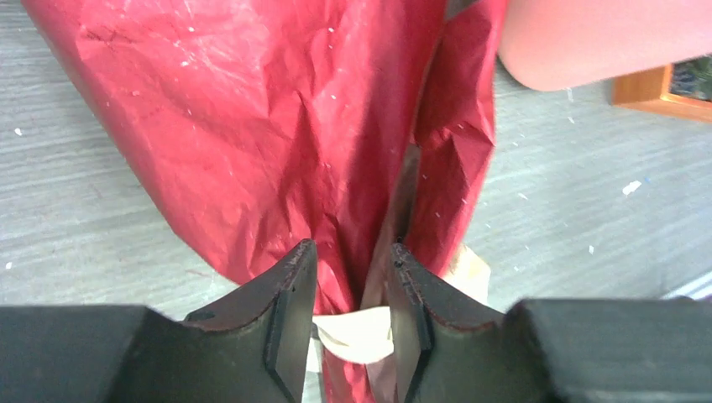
the depth at the surface at (220, 50)? 6.7 inches
Calculate the distance from the surface at (38, 47) to the surface at (258, 110). 4.8 inches
How far is it from the surface at (529, 290) over to the surface at (220, 50)? 13.6 inches
